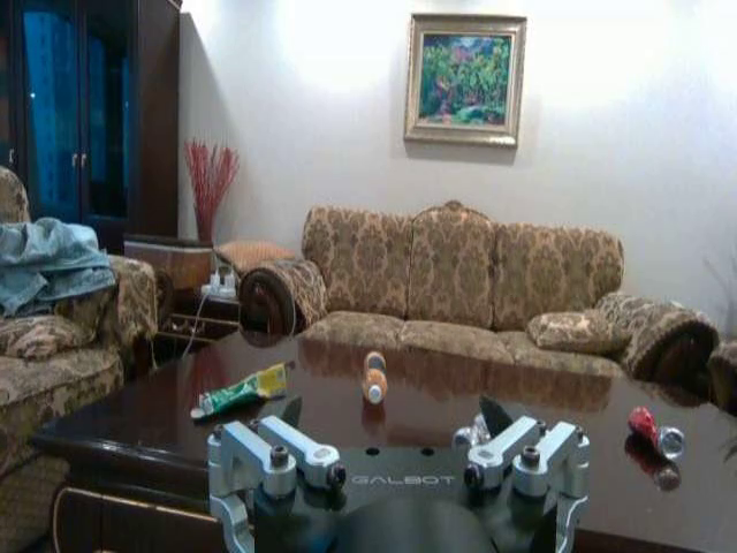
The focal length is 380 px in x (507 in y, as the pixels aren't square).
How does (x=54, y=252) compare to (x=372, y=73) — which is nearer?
(x=54, y=252)

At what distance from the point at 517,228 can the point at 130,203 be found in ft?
8.61

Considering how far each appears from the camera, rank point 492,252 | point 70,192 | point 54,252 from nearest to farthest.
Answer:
1. point 54,252
2. point 492,252
3. point 70,192

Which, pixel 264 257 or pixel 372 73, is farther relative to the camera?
pixel 372 73

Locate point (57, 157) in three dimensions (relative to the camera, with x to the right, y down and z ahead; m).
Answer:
(-2.244, -0.665, 2.628)

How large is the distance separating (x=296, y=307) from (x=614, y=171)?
2193 mm

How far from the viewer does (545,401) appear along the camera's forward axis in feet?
3.52

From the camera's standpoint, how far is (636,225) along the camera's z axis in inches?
98.15

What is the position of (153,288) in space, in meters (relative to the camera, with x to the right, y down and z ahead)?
(-0.917, 0.020, 1.553)

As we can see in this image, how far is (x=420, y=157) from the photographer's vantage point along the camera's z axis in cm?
267.9

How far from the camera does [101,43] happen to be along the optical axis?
8.314 feet

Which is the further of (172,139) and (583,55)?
(172,139)

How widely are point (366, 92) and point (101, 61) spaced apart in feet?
6.00

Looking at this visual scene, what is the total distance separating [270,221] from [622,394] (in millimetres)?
2382

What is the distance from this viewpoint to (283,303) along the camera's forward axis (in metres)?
1.94

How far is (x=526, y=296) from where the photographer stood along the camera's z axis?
226.7 centimetres

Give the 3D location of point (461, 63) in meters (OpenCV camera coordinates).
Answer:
(0.615, -1.138, 2.587)

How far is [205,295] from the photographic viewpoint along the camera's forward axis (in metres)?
2.09

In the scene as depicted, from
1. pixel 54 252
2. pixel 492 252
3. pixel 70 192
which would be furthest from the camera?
pixel 70 192

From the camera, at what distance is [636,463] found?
0.79 m

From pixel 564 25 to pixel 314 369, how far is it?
2.46 m

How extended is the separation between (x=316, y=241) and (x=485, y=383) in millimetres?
1586

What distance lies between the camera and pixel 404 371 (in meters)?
1.20
